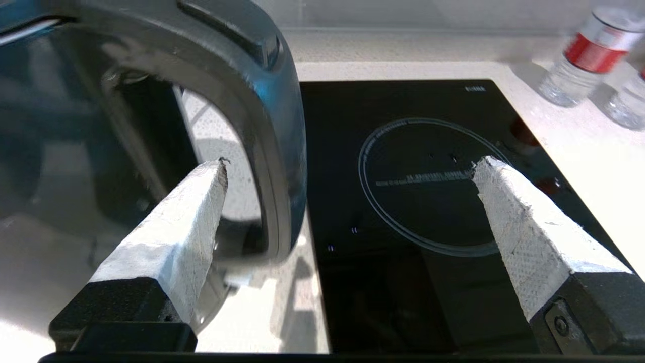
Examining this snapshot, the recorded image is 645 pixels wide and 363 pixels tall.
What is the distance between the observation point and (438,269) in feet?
0.973

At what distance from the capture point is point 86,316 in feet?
0.219

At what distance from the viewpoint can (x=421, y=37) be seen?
49.8 centimetres

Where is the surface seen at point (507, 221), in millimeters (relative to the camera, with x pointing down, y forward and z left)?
(11, 102, -58)

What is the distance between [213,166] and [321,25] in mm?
409

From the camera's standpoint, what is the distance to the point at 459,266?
0.301m

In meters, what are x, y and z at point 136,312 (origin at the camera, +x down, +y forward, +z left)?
(0.026, 0.067, 0.039)

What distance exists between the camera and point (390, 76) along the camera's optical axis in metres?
0.471

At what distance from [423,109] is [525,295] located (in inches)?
14.74

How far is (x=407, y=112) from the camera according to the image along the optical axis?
1.400 feet

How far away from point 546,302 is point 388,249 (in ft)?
0.734

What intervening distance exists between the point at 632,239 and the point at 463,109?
9.26 inches

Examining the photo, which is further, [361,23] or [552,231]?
[361,23]

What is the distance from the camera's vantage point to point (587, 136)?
446 millimetres

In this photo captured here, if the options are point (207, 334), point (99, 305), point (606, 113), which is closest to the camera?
point (99, 305)

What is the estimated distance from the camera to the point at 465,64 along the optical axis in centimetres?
51.4

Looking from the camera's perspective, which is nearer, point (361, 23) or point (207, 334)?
point (207, 334)

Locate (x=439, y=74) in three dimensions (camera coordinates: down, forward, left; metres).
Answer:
(-0.169, 0.490, -0.174)

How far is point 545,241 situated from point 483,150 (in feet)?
1.149

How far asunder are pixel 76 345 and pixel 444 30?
57.2cm

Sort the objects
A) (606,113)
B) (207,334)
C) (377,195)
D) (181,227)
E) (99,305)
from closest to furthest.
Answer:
(99,305), (181,227), (207,334), (377,195), (606,113)

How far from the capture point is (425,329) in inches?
10.40
